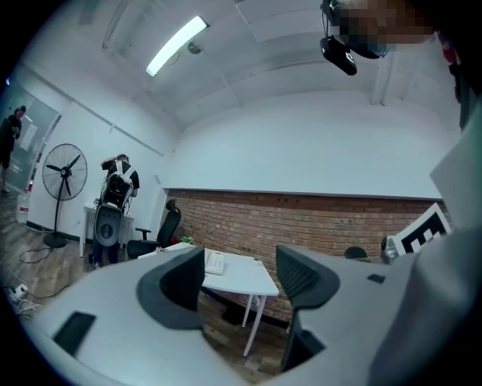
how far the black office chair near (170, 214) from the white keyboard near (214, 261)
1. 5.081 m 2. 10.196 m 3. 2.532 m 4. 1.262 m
4
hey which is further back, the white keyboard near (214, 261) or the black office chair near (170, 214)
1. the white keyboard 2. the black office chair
2
